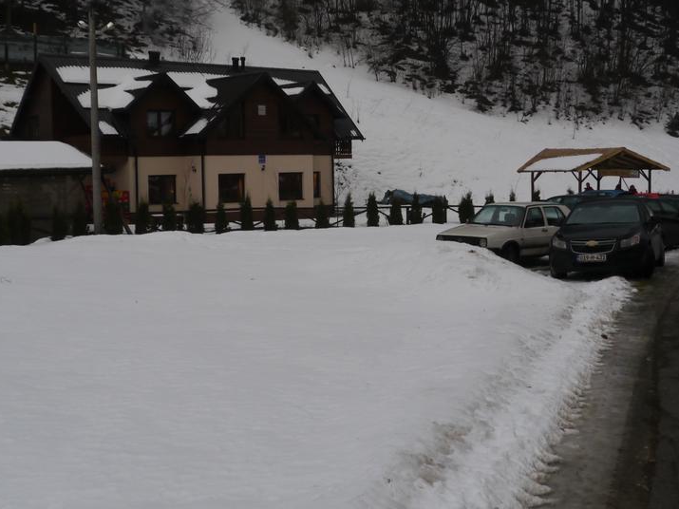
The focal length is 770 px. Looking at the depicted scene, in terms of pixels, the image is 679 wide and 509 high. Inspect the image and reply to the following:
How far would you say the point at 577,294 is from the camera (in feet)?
46.0

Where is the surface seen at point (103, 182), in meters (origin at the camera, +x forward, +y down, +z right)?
(35.30, -3.29, -10.69)

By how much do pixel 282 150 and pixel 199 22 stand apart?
33523 millimetres

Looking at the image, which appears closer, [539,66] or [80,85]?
[80,85]

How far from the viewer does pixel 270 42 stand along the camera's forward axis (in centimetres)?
6870

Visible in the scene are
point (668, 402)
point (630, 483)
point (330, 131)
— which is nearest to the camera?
point (630, 483)

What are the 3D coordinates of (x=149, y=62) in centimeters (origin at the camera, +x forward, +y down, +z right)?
(4186, -1049, -1032)

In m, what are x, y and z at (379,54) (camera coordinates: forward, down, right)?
(69.94, -18.41, 3.69)

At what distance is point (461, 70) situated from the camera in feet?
228

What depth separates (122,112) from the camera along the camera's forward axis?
36.8 meters

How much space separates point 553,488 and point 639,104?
68.0m

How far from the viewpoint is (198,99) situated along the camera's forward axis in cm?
3901

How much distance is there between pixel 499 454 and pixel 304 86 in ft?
125

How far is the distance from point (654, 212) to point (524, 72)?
47075 mm

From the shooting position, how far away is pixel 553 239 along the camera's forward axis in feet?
56.9

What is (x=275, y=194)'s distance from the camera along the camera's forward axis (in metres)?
40.3

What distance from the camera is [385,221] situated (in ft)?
126

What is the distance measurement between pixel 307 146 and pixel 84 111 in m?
11.7

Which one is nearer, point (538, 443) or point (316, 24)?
point (538, 443)

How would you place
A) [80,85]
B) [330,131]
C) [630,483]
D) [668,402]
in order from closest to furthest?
[630,483], [668,402], [80,85], [330,131]

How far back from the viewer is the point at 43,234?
1069 inches

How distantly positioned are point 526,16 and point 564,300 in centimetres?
6844
